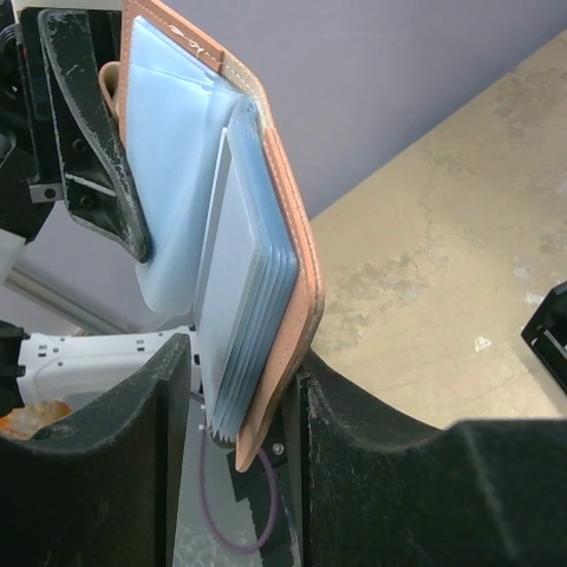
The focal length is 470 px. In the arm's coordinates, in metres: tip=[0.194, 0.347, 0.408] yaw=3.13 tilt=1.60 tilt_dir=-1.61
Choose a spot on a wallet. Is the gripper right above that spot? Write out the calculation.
Wallet: at (233, 262)
Where the gripper would land: (233, 338)
Offset right in the picture ≈ 0.024 m
Offset up in the picture ≈ -0.005 m (measured parallel to the ground, though from here the point appears above the landing spot)
Picture right, in the arm's axes = (cos(yaw), sin(yaw)) = (cos(3.13), sin(3.13)) = (-1.000, 0.012)
Picture up, in the arm's axes = (-sin(yaw), cos(yaw)) = (-0.012, -1.000)
Move = offset right × picture right + offset up × picture up = 0.024 × (-1.000, 0.012) + (-0.005) × (-0.012, -1.000) = (-0.024, 0.005) m
New position = tip + move = (0.194, 0.347) + (-0.024, 0.005) = (0.170, 0.352) m
Distance to move = √((-0.024)² + 0.005²) = 0.025 m
Lined up (within 0.02 m)? 0.025 ≥ 0.02, so no
